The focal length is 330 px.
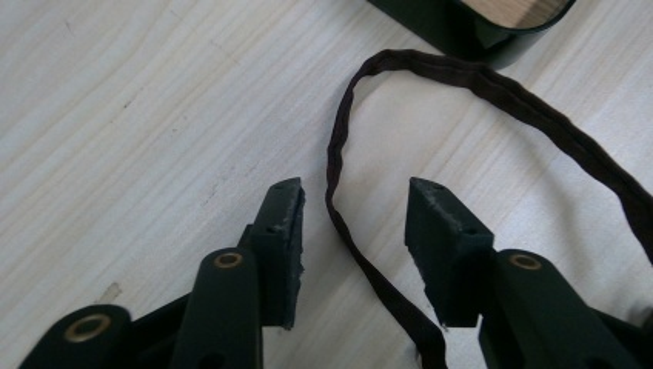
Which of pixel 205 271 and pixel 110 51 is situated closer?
pixel 205 271

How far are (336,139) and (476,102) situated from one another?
6.1 cm

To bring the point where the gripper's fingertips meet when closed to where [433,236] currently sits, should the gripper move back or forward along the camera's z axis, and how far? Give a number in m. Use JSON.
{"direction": "back", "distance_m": 0.030}

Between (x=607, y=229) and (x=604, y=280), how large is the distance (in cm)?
2.0

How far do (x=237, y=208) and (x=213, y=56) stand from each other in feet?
0.230

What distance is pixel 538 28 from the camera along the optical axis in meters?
0.111

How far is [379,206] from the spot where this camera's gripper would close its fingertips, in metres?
0.026

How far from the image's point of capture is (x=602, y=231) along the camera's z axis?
129 millimetres

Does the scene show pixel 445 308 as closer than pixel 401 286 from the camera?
Yes

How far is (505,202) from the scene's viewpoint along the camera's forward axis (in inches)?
5.22

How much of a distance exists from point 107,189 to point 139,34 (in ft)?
0.240

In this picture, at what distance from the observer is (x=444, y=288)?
0.251 ft

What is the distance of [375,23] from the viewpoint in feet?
0.483

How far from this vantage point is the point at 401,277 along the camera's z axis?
0.131 m

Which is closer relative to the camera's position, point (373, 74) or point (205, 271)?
point (205, 271)

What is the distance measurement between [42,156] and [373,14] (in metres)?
0.161

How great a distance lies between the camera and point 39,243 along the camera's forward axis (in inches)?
5.57

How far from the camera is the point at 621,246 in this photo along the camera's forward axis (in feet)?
0.419

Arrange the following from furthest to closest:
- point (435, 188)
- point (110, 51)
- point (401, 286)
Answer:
point (110, 51)
point (401, 286)
point (435, 188)

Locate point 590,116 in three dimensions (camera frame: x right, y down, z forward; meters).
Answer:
(0.109, -0.028, 0.136)

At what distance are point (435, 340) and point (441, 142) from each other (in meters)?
0.077

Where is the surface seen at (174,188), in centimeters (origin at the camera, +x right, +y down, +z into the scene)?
(-6.4, 0.2, 14.1)

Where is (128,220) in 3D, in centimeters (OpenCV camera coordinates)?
(-8.3, 1.6, 14.1)

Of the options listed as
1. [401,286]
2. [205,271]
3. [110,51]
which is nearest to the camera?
[205,271]

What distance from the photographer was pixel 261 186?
139 millimetres

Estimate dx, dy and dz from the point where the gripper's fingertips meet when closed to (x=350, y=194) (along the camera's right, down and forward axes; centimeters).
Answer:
(0.0, -0.2, 2.4)

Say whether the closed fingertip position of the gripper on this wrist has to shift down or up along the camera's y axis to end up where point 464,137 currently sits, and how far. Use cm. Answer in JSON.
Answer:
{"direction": "up", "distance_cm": 2.6}
